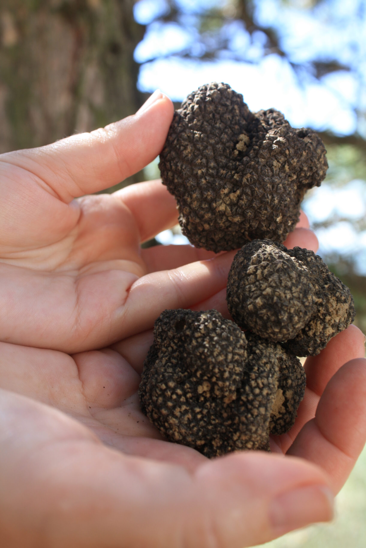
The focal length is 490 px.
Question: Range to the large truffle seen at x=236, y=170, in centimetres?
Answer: 16.3 cm

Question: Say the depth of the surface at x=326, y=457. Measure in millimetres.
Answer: 129 mm

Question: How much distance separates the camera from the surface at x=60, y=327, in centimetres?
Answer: 15.7 cm

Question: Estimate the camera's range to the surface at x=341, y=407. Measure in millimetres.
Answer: 131 mm

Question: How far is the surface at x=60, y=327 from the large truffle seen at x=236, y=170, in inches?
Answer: 3.0 in

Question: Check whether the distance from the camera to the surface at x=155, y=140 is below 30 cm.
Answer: yes

